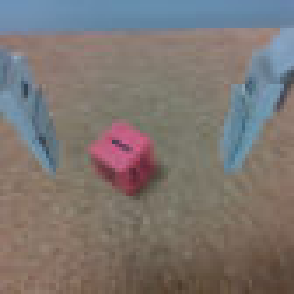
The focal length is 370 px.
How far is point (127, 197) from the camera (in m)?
0.286
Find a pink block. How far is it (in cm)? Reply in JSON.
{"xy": [124, 159], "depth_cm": 26.3}
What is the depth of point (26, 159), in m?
0.318
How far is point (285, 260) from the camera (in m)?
0.248
